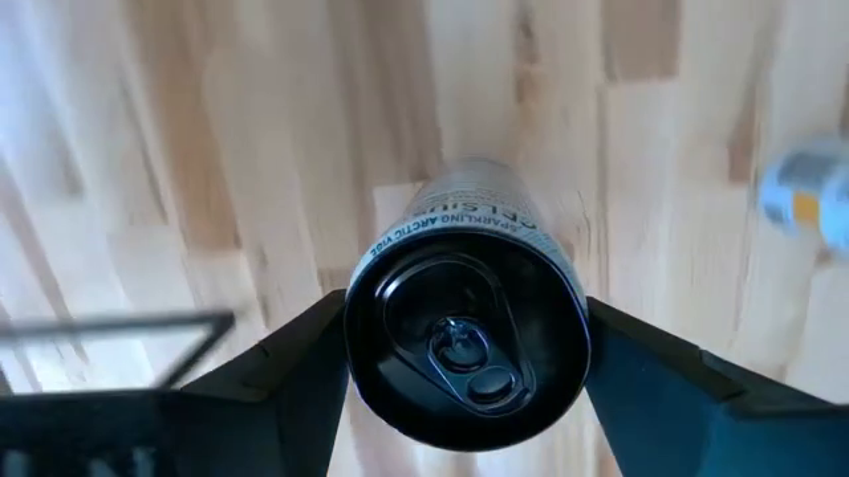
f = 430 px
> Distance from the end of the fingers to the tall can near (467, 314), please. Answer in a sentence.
Distance from the claw tips to the tall can near (467, 314) is estimated at 1.9 cm.
